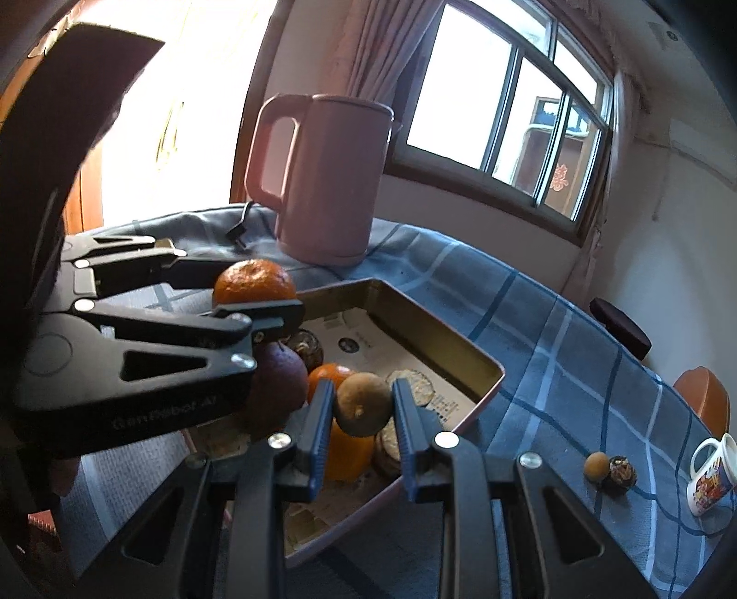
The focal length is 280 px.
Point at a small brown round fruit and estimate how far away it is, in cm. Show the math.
Position in the image: (364, 406)
Endpoints: (363, 372), (363, 436)
Apparent span = 436 - 372 = 64 px
Actual span ≈ 2.6 cm
Depth = focal length * actual span / apparent span = 280 * 2.6 / 64 = 11.4 cm
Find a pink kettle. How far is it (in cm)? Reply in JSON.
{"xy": [336, 159], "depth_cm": 31.0}
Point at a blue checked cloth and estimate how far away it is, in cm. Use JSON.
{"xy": [574, 396], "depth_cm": 24.4}
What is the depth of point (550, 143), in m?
1.24
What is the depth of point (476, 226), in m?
1.35
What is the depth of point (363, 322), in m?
0.27
